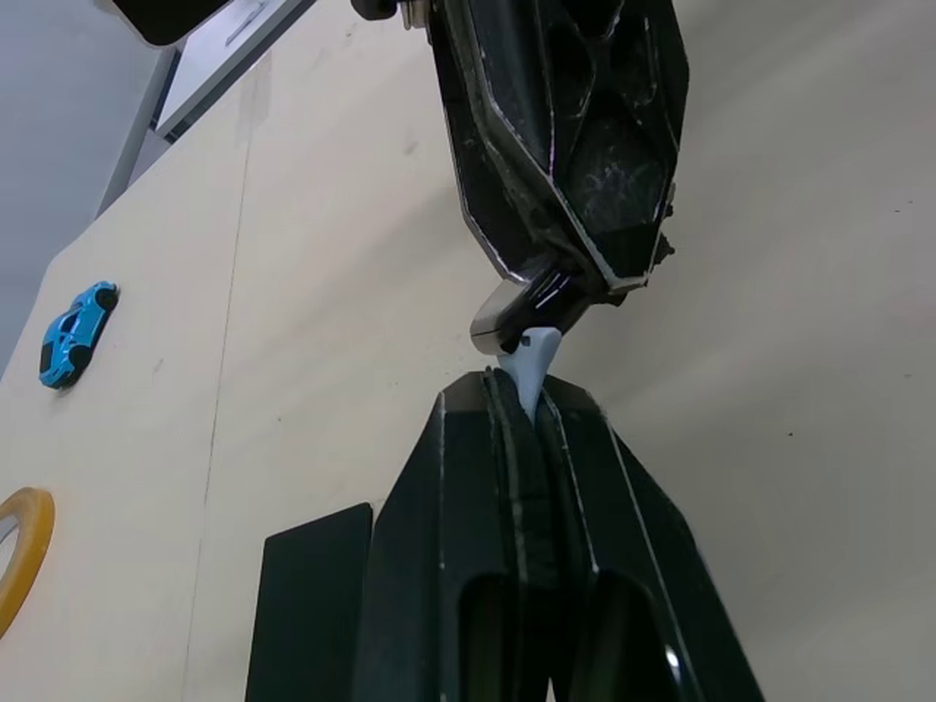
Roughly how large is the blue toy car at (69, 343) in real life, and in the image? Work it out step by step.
Physical span ≈ 9.3 cm
Edges: (50, 386), (97, 284)
Apparent span = √((97 − 50)² + (386 − 284)²) = 112 px
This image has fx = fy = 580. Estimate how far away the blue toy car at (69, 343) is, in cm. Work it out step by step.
Distance from the camera = focal length × physical span / apparent span = 580 × 9.3 / 112 = 48.2 cm
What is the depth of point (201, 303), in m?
0.381
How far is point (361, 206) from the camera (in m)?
0.310
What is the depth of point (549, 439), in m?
0.072
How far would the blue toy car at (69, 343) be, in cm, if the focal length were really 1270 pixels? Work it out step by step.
Distance from the camera = focal length × physical span / apparent span = 1270 × 9.3 / 112 = 105.5 cm
